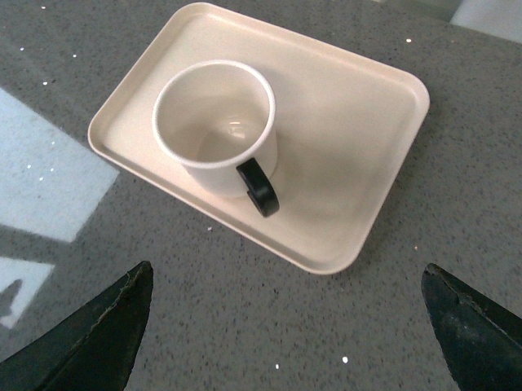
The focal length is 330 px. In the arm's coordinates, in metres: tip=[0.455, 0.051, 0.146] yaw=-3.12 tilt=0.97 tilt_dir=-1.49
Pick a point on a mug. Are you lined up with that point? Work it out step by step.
Mug: pixel (214, 110)
Where the gripper would land if it went straight down: (284, 322)
Error right in the image ~ -0.063 m
Error up in the image ~ 0.184 m
Image right, in the arm's axes = (cos(yaw), sin(yaw)) = (cos(-3.12), sin(-3.12)) = (-1.000, -0.022)
Image up, in the arm's axes = (-sin(yaw), cos(yaw)) = (0.022, -1.000)
Move = error right * image right + error up * image up = -0.063 * (-1.000, -0.022) + 0.184 * (0.022, -1.000) = (0.067, -0.183) m
Target = tip + move = (0.455, 0.051) + (0.067, -0.183) = (0.522, -0.132) m
Length of the move = sqrt(0.067**2 + (-0.183)**2) = 0.195 m
Lined up (within 0.02 m)? 0.195 >= 0.02, so no
